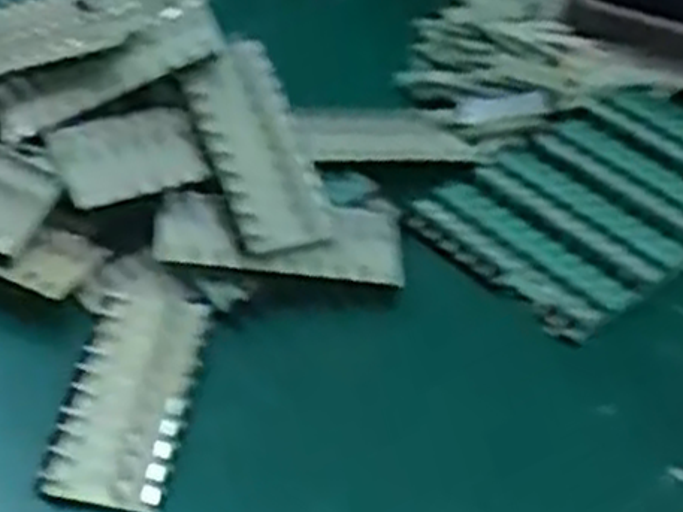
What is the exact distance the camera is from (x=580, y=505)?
341mm

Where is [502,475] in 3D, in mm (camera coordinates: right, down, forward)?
(46, 63, 348)

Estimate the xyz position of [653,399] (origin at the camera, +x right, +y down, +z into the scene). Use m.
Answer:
(0.096, 0.044, 0.376)

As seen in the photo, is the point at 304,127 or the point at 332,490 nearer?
the point at 332,490

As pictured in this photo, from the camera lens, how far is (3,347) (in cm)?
37.6

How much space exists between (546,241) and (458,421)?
0.308 feet

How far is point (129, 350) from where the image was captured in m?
0.37

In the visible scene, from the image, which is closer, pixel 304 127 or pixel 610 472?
pixel 610 472

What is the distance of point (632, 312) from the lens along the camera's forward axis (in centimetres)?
40.3

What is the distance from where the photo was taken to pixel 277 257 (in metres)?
0.40

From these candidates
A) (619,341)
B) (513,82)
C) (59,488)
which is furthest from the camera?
(513,82)

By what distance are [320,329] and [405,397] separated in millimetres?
40

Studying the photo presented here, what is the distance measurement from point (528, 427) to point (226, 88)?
153 mm

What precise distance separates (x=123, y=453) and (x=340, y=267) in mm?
101

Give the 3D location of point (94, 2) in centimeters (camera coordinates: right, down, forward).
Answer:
(-8.9, -9.2, 43.5)

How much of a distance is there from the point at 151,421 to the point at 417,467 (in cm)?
7.9

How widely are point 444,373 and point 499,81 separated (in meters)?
0.15

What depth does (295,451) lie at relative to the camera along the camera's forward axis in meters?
0.35

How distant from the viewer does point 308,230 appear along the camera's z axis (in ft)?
1.30

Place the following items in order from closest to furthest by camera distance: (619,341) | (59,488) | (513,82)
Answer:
(59,488) < (619,341) < (513,82)

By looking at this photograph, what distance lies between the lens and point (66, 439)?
34.5 centimetres

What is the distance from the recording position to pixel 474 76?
47.8cm

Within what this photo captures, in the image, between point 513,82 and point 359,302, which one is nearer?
point 359,302
